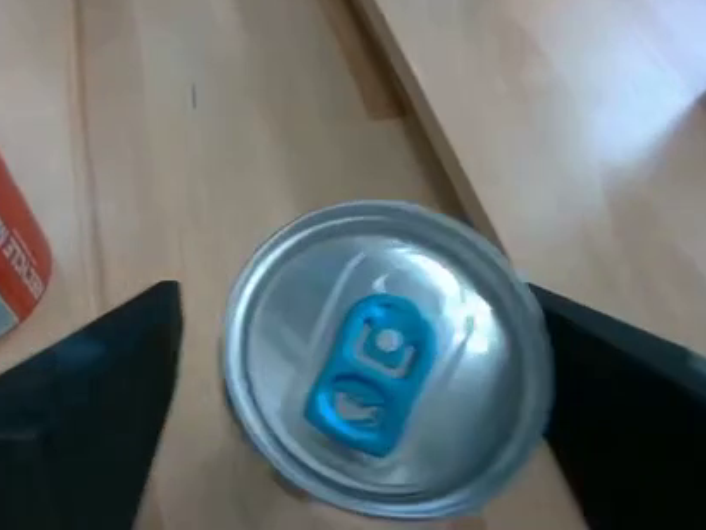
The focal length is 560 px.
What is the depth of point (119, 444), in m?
0.076
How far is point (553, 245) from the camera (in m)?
0.208
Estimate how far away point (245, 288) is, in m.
0.093
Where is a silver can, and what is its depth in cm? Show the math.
Pixel: (390, 363)
Edges: (224, 347), (552, 371)
Size in pixels = sqrt((552 - 224)**2 + (371 - 347)**2) = 329 px
Real size ~ 5.3 cm
Depth = focal length * real size / size in pixels = 560 * 5.3 / 329 = 9.0 cm
